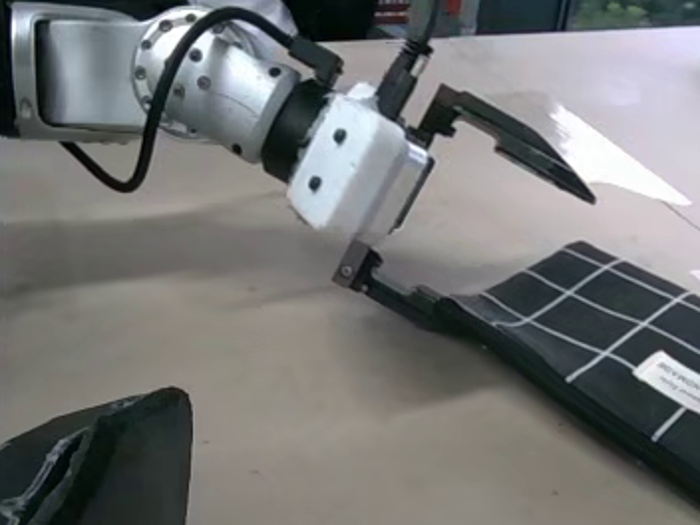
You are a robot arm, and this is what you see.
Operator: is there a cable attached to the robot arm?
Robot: yes, a black one
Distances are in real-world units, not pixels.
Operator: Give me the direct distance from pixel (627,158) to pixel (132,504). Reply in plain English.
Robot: About 501 mm, straight-line.
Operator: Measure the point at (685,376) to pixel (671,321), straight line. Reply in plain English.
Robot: Looks like 39 mm.
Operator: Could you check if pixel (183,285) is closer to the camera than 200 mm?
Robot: no
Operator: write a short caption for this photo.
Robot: robot gripper reaching for checked fabric
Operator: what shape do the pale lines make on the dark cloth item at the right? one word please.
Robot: squares
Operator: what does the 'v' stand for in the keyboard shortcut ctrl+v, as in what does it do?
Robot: it pastes copied content
